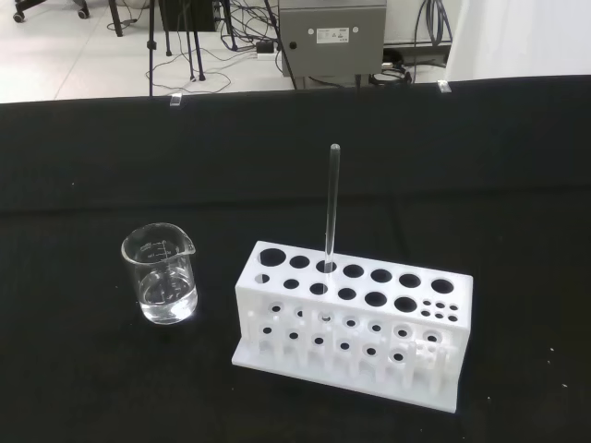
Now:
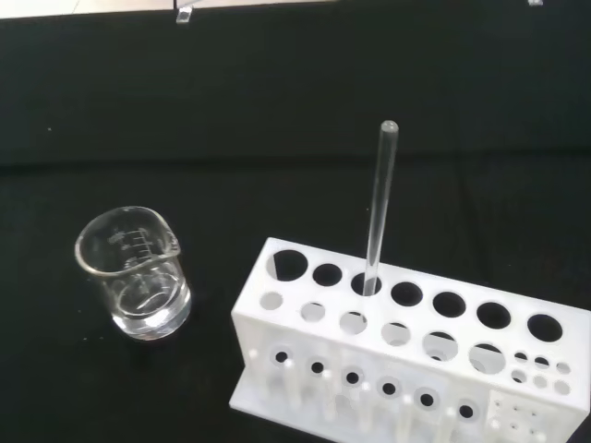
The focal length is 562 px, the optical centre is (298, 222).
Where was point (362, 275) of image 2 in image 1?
[323, 261]
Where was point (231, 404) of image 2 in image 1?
[232, 361]
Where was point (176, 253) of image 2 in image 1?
[193, 252]
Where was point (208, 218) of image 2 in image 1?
[205, 242]
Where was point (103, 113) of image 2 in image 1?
[116, 171]
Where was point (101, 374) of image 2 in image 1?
[132, 348]
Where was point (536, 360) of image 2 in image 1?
[436, 304]
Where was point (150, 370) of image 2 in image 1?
[169, 344]
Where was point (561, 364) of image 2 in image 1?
[453, 305]
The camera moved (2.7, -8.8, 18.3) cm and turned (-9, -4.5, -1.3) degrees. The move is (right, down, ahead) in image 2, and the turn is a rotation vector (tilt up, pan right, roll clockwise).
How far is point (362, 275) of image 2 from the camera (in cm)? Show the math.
Same point in image 1: (323, 261)
Lens distortion: small
Corrected for the turn = (323, 261) rotated by (9, 4.5, 1.3) degrees = (368, 174)
Parallax in y = 174 - 275 = -101 px
Pixels from centre = 174 - 222 = -48 px
Depth = (focal length · move down - pixels from centre · move ahead) / parallax = (562 · (-8.8) - (-48) · 18.3) / (-101) = (-4945.6 - (-878.4)) / (-101) = -4067.2 / (-101) = 40.3 cm
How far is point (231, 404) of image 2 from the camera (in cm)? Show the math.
Same point in image 1: (232, 361)
Lens distortion: small
Corrected for the turn = (232, 361) rotated by (9, 4.5, 1.3) degrees = (276, 269)
Parallax in y = 269 - 404 = -135 px
Pixels from centre = 269 - 222 = 47 px
Depth = (focal length · move down - pixels from centre · move ahead) / parallax = (562 · (-8.8) - 47 · 18.3) / (-135) = (-4945.6 - 860.1) / (-135) = -5805.7 / (-135) = 43.0 cm
